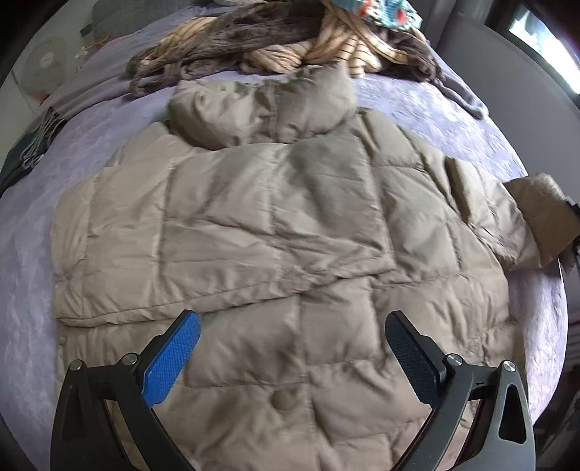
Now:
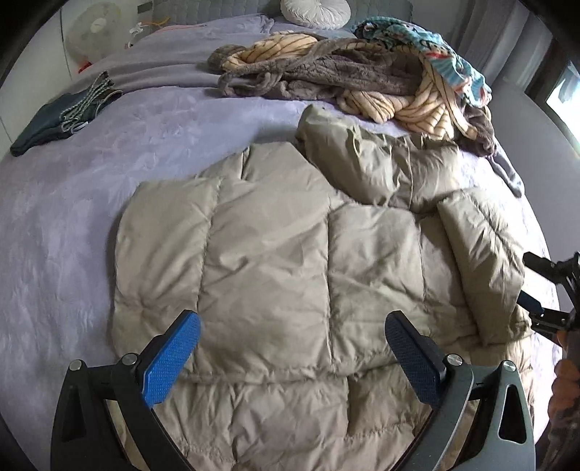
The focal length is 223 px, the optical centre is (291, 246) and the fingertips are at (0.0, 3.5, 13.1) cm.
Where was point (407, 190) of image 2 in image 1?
[267, 122]
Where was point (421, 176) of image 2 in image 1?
[287, 104]
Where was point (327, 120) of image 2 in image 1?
[184, 90]
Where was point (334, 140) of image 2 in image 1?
[182, 105]
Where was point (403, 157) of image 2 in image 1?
[263, 93]
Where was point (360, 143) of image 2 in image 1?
[206, 98]
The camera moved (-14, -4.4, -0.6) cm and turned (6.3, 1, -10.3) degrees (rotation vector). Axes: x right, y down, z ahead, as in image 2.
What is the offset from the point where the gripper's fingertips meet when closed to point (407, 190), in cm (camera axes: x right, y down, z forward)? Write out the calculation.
In image 1: (267, 122)
Lens distortion: too large to triangulate
Depth by eye ≈ 22.7 cm
Right of the camera ≈ 13.4 cm
Down from the camera ≈ -6.5 cm
From the fingertips = (right, down, depth) - fingertips = (13.4, -6.5, 22.7) - (0.0, 3.5, 13.1) = (13.4, -10.0, 9.6) cm
Between the fingers? no
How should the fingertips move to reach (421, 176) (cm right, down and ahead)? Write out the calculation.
In image 1: (287, 104)
Lens distortion: too large to triangulate
Depth by eye ≈ 22.6 cm
Right of the camera ≈ 15.6 cm
Down from the camera ≈ -8.4 cm
From the fingertips = (right, down, depth) - fingertips = (15.6, -8.4, 22.6) - (0.0, 3.5, 13.1) = (15.6, -11.9, 9.5) cm
Between the fingers? no
